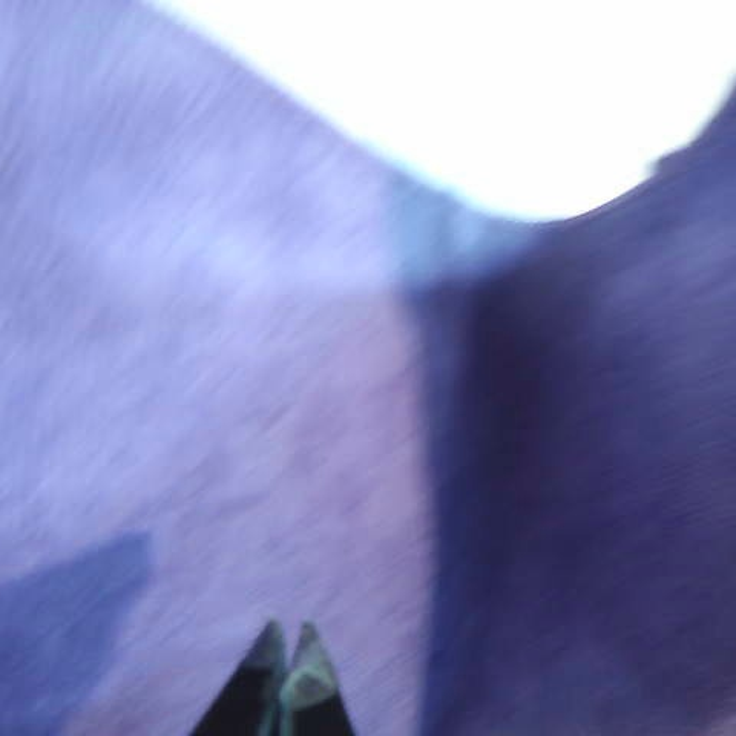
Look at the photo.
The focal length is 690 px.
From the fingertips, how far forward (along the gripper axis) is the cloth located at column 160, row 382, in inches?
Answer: 2.1 inches.
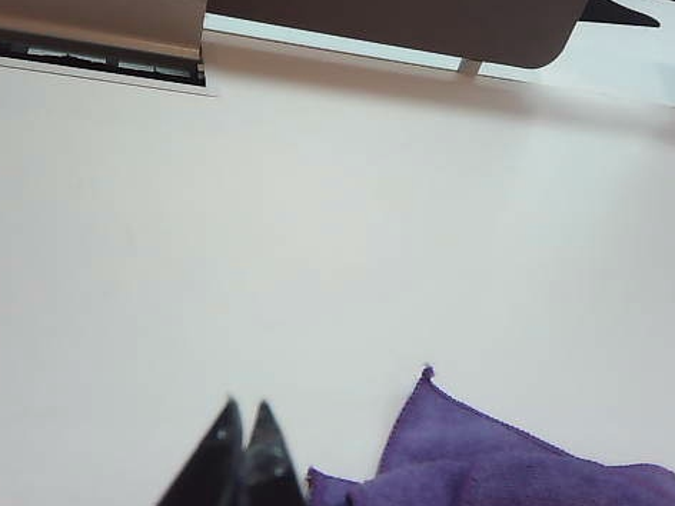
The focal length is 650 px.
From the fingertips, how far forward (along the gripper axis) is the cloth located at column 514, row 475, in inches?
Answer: 4.2 inches.
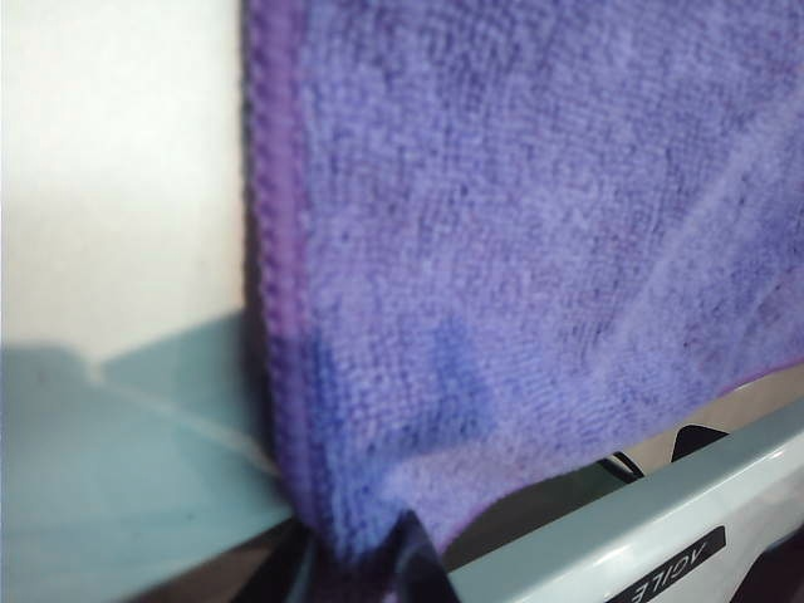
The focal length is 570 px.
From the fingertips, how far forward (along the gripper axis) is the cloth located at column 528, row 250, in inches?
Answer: 1.0 inches.
